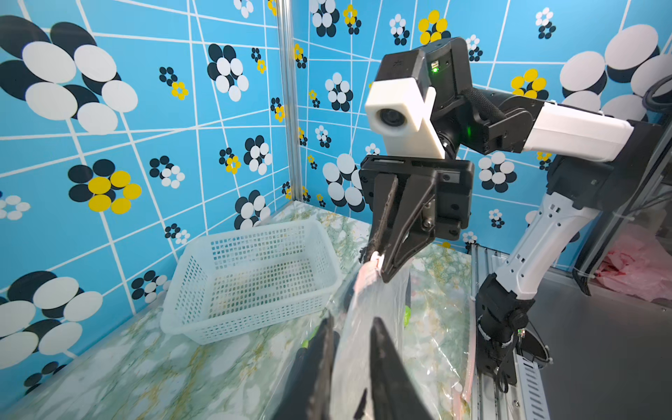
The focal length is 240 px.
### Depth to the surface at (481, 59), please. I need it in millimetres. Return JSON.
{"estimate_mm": 629}

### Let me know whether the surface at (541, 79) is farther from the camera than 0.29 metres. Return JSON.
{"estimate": true}

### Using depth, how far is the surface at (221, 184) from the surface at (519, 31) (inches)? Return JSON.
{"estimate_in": 35.2}

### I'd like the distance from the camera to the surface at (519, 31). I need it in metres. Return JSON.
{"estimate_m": 0.575}

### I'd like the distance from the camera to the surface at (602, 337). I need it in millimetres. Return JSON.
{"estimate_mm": 561}

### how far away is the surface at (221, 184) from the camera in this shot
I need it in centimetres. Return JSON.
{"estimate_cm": 72.8}

